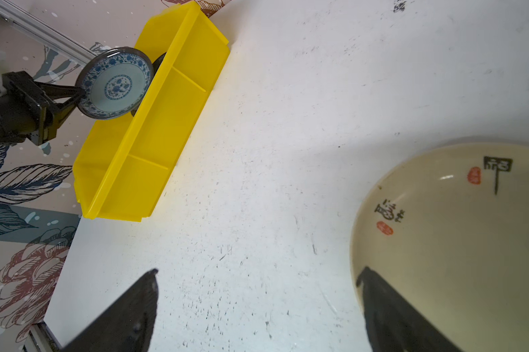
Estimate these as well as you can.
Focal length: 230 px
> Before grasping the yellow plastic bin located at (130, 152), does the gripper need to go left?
Yep
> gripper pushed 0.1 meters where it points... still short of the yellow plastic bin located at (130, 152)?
Yep
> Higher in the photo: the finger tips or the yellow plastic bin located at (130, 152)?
The yellow plastic bin located at (130, 152)
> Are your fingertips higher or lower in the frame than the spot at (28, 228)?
Lower
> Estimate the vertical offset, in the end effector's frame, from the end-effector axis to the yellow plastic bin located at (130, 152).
0.069 meters down
